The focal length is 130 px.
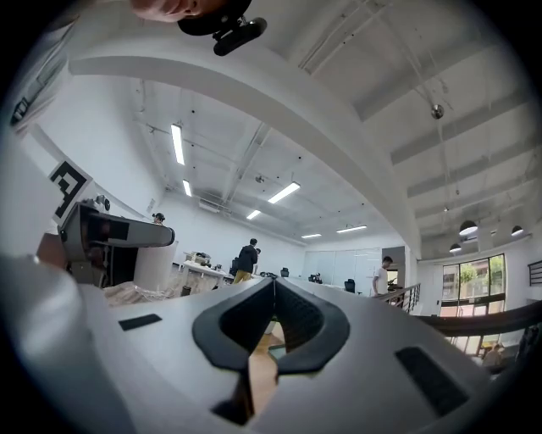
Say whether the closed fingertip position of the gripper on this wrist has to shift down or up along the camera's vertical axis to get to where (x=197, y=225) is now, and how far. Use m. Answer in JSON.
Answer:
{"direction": "down", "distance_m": 0.424}

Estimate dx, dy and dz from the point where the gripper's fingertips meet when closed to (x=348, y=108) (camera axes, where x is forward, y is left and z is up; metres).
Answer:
(1.445, -1.232, 1.793)

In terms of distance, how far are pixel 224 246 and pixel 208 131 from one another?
4.83 meters

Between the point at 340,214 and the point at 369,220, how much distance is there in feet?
4.56

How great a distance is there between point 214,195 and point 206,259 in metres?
2.79

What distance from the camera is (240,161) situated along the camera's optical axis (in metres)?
3.21

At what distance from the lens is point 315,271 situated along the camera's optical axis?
21.768ft

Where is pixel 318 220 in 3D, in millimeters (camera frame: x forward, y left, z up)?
(6388, -2302, -261)

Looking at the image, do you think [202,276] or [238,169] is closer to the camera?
[238,169]

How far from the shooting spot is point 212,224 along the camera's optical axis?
582.0 cm

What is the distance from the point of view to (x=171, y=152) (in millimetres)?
3138

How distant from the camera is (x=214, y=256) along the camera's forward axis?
5504 mm

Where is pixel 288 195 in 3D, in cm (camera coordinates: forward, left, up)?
(476.1, -57.1, 76.5)

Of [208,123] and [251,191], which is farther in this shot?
[251,191]

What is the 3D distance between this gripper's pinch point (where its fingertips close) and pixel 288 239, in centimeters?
738.3

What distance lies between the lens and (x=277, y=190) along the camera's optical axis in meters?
4.60

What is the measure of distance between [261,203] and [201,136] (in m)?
3.61

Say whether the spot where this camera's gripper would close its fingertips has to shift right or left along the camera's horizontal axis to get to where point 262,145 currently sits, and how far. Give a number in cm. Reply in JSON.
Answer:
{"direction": "left", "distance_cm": 21.5}

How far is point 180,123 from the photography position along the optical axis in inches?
88.31

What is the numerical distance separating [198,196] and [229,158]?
304.7 centimetres

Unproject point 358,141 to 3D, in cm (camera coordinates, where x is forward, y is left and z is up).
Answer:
(131.1, -107.7, 94.1)

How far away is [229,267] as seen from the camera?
18.578ft

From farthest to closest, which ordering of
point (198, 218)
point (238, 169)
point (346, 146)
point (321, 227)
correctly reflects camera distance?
point (321, 227) > point (198, 218) > point (238, 169) > point (346, 146)

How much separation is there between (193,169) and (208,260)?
357.3 cm

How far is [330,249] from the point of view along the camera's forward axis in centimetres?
635.1

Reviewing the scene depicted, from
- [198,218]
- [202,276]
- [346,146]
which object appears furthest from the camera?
[198,218]

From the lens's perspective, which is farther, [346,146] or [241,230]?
[241,230]
